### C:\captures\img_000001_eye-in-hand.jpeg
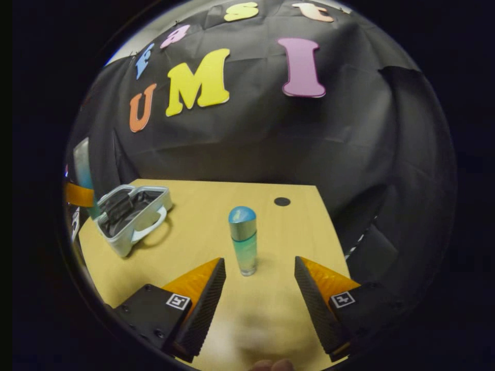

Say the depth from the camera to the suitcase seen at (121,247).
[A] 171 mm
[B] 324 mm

[B] 324 mm

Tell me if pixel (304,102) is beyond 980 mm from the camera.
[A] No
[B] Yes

[A] No

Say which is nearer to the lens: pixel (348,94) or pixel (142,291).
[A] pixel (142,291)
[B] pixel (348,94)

[A] pixel (142,291)

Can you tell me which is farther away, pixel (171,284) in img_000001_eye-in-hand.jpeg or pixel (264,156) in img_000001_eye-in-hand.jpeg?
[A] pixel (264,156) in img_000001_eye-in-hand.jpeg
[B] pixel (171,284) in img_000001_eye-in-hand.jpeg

[A] pixel (264,156) in img_000001_eye-in-hand.jpeg

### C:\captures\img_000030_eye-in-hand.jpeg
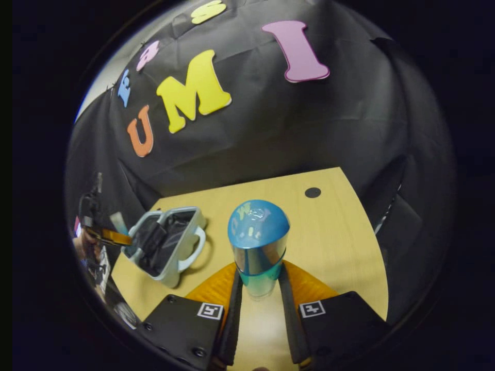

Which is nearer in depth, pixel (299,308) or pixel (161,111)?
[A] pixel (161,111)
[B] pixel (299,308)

[B] pixel (299,308)

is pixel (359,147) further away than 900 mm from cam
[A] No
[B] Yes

[A] No

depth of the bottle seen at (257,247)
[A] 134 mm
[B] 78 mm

[B] 78 mm

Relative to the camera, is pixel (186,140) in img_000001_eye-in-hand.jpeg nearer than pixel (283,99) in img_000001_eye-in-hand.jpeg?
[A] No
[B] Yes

[A] No

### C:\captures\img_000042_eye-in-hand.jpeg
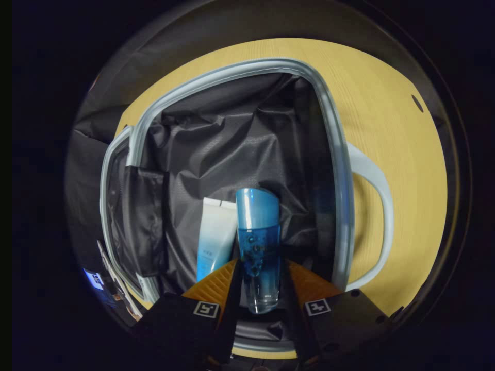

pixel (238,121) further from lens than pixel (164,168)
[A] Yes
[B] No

[B] No

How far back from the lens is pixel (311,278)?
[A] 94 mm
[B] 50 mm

[A] 94 mm

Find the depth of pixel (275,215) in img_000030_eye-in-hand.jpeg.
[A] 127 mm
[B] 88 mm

[B] 88 mm

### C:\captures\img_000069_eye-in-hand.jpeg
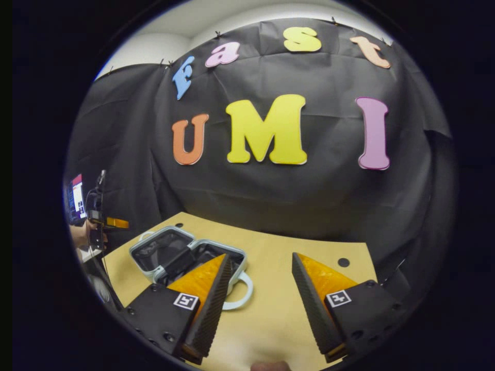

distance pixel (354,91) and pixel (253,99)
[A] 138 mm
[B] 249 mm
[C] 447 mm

[C] 447 mm

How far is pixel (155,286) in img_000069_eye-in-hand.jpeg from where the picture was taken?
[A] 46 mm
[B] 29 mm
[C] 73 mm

[C] 73 mm

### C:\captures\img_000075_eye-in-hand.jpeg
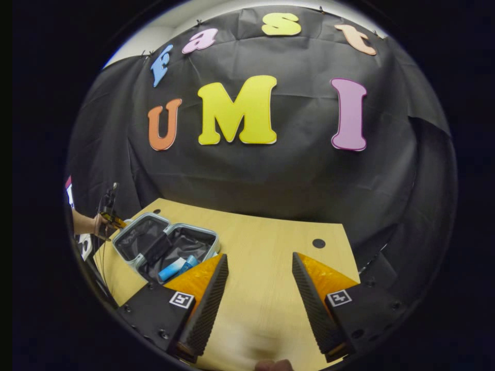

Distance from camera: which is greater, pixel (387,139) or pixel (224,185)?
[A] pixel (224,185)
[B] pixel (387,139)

[A] pixel (224,185)

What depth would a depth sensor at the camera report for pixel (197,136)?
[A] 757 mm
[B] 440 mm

[A] 757 mm

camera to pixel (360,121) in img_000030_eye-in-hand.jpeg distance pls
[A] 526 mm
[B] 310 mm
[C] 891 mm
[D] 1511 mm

[A] 526 mm

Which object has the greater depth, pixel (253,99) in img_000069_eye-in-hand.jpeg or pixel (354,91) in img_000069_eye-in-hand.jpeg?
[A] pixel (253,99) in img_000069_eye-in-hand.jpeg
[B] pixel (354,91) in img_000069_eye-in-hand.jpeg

[A] pixel (253,99) in img_000069_eye-in-hand.jpeg

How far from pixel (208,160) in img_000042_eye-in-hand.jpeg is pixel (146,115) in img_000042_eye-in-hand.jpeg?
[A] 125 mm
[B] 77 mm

[A] 125 mm

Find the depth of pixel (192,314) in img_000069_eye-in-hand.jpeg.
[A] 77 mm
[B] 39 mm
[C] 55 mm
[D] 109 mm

[C] 55 mm

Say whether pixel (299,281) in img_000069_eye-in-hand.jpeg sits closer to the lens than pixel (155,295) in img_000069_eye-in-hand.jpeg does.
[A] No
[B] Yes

[A] No

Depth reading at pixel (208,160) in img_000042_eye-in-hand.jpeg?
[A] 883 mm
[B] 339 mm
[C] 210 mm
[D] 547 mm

[C] 210 mm

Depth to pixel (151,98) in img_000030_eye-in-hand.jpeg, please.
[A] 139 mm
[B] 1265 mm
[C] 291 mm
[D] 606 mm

[D] 606 mm

